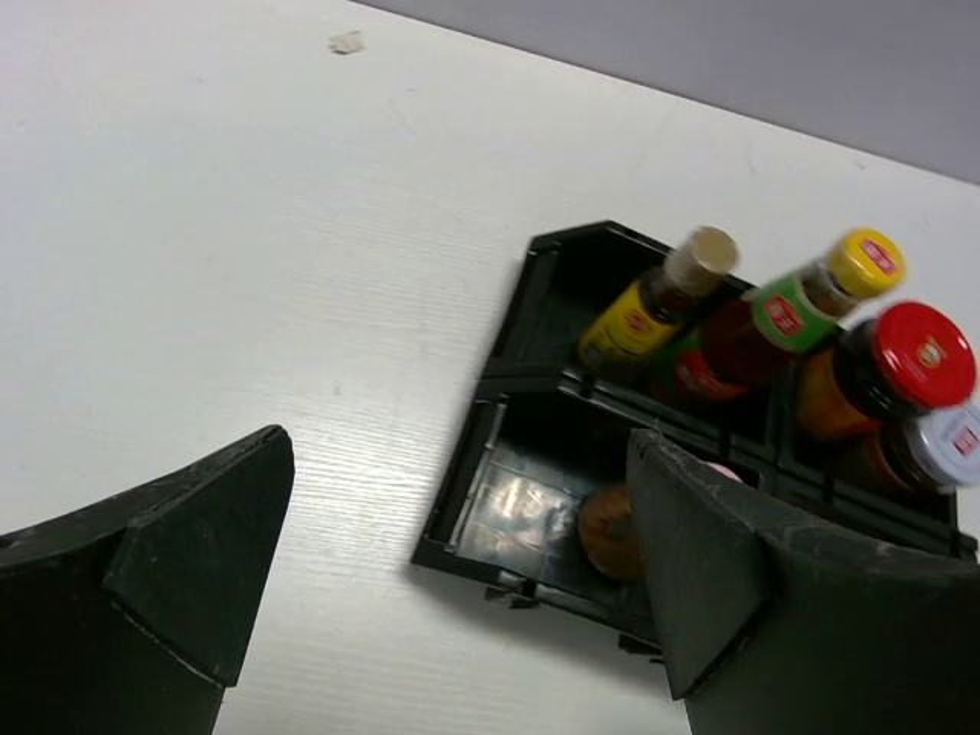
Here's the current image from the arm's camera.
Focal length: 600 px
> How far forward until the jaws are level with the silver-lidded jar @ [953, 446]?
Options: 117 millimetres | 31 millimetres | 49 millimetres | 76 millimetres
117 millimetres
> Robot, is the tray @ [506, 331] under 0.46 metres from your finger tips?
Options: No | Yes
Yes
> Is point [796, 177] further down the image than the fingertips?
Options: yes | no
no
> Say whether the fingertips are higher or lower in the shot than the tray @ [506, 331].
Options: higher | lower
lower
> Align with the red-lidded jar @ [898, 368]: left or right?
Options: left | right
right
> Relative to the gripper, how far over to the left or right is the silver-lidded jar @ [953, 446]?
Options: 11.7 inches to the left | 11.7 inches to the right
11.7 inches to the right
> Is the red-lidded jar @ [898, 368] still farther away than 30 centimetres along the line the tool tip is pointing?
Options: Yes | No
No
